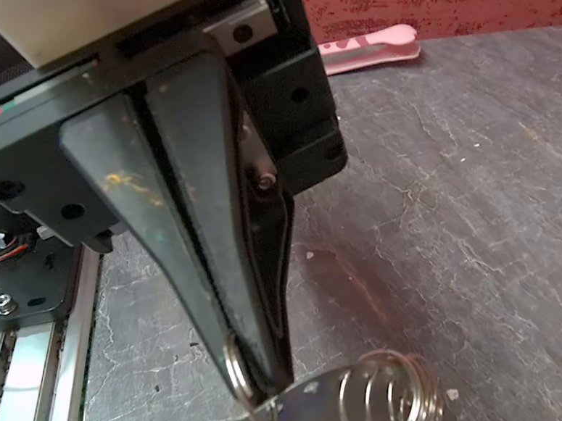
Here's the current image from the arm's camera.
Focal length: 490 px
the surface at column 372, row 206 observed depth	16.0in
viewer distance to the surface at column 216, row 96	5.0in
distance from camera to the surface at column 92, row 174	5.1in
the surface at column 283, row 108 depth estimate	6.4in
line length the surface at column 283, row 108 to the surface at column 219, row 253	2.5in
